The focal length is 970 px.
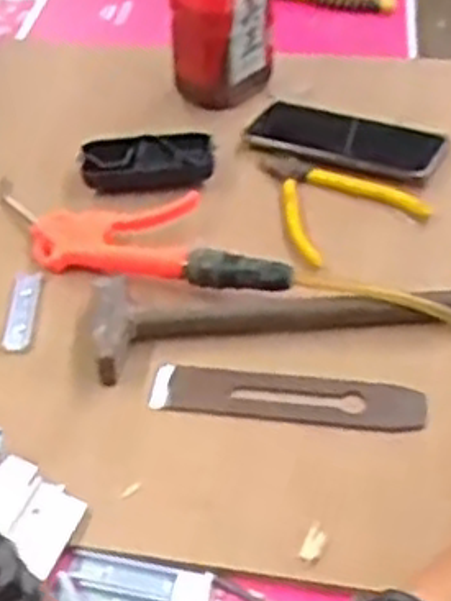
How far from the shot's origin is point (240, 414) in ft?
1.99

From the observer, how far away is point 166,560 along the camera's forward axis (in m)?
0.53

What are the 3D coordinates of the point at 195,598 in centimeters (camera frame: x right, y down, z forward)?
(-1.6, 15.9, 51.7)

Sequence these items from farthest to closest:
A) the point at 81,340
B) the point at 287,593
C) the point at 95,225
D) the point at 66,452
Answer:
the point at 95,225
the point at 81,340
the point at 66,452
the point at 287,593

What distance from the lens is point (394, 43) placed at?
1.02 meters

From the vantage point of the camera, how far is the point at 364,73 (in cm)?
84.4

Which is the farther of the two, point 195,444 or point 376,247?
point 376,247

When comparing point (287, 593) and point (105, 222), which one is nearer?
point (287, 593)

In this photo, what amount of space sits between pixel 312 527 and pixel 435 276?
0.28 m

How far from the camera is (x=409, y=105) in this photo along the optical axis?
2.658ft

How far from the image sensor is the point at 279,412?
605 millimetres

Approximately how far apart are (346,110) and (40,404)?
0.38 meters

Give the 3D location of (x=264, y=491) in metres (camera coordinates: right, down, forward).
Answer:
(0.022, 0.110, 0.556)

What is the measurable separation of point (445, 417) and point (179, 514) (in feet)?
0.58

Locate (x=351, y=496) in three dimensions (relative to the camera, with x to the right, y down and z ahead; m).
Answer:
(0.072, 0.112, 0.555)

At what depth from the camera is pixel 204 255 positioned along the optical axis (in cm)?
67.4

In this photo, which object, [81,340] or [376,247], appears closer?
[81,340]

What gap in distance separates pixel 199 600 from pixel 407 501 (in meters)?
0.13

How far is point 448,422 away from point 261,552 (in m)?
0.15

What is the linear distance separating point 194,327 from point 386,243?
0.19m

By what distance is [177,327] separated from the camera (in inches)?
25.65

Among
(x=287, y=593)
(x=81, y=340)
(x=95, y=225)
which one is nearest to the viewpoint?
(x=287, y=593)

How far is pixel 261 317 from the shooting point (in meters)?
0.66
